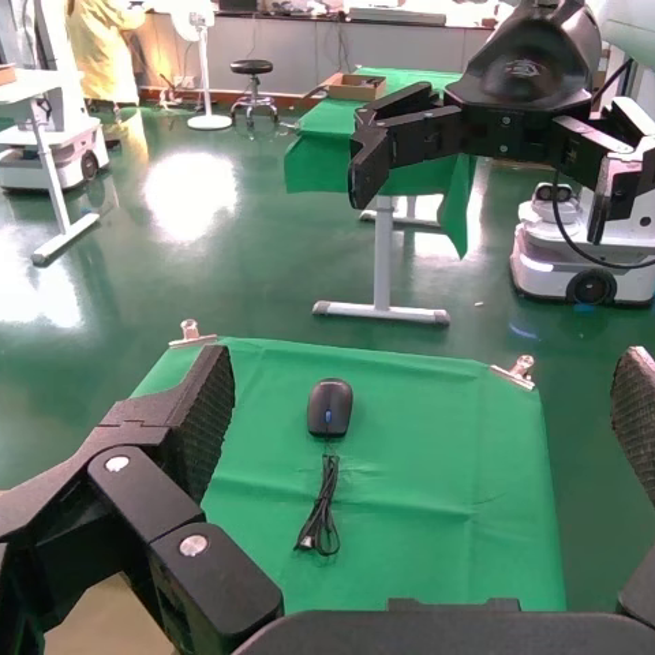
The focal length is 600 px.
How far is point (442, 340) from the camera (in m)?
2.226
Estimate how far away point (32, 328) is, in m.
2.186
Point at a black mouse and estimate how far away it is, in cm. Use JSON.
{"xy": [329, 407], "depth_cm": 80.0}
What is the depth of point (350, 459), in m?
0.762
